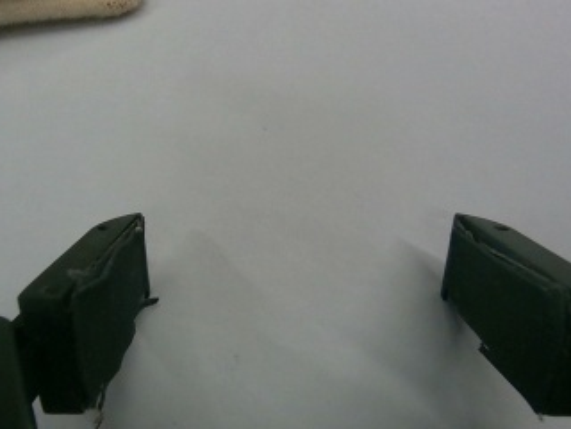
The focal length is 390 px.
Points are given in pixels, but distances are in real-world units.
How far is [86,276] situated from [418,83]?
5.08 inches

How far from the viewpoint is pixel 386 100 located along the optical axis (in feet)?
0.458

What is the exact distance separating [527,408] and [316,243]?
0.061 metres

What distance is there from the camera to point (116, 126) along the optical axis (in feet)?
0.425

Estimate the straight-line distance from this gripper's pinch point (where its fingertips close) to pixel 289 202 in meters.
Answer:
0.012

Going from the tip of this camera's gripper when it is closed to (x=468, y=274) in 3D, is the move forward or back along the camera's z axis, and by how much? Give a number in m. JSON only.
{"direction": "back", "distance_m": 0.029}

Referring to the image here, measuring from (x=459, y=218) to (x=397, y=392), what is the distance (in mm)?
45

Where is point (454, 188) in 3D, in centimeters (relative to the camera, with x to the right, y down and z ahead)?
(5.2, -0.8, 12.4)

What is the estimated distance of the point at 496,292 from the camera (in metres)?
0.074

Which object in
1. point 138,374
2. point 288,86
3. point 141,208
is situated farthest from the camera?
point 288,86

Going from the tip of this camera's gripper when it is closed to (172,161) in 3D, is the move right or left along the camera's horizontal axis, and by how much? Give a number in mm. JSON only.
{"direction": "left", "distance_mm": 39}

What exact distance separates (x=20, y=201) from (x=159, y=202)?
43 mm

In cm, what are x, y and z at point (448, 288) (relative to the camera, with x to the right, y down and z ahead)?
(3.9, 1.8, 9.6)

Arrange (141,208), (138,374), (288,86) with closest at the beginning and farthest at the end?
1. (138,374)
2. (141,208)
3. (288,86)

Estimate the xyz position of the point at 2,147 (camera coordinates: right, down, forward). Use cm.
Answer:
(-9.5, -2.2, 12.3)

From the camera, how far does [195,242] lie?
0.112 meters

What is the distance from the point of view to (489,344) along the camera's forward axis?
77 mm

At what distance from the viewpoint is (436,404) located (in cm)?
9.7

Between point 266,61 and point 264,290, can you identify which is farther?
point 266,61

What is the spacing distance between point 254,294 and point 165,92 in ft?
0.265

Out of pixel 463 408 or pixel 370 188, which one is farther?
pixel 370 188

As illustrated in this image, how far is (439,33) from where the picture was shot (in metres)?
0.158

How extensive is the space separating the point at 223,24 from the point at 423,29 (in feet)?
0.265

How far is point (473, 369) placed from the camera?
101 millimetres

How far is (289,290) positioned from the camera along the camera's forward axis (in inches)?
4.21

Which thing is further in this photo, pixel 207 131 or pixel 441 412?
pixel 207 131

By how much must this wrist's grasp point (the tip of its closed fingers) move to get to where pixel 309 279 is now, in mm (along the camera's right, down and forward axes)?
(4, 12, -4)
